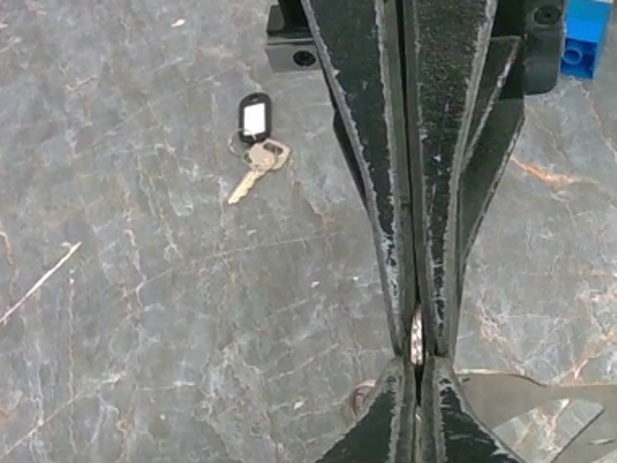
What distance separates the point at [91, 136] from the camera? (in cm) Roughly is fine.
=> 52cm.
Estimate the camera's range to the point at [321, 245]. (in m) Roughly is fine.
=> 0.42m.
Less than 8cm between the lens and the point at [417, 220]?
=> No.
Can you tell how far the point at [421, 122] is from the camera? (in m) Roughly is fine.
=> 0.13m.
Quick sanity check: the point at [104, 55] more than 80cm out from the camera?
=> No.
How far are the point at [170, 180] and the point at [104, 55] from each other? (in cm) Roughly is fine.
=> 14cm.
